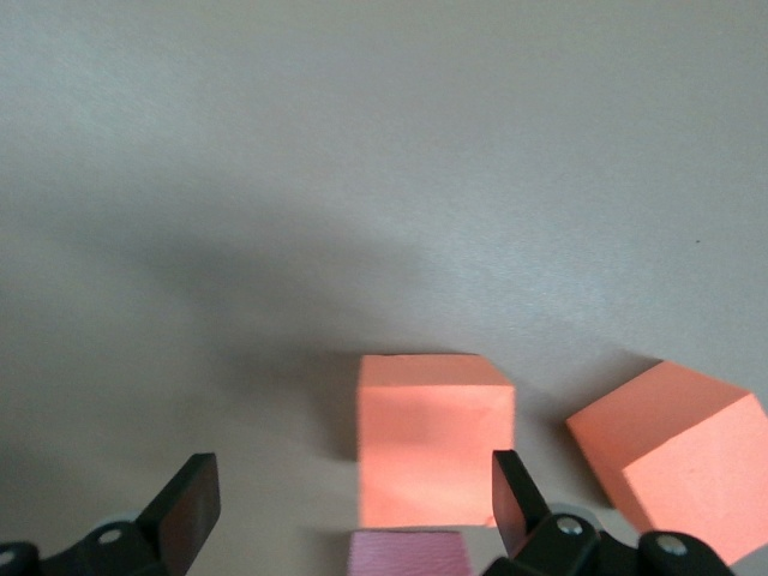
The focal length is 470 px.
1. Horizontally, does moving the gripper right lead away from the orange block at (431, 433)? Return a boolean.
False
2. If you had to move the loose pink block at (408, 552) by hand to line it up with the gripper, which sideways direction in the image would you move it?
Left.
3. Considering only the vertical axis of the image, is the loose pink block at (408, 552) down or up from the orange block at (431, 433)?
Down.
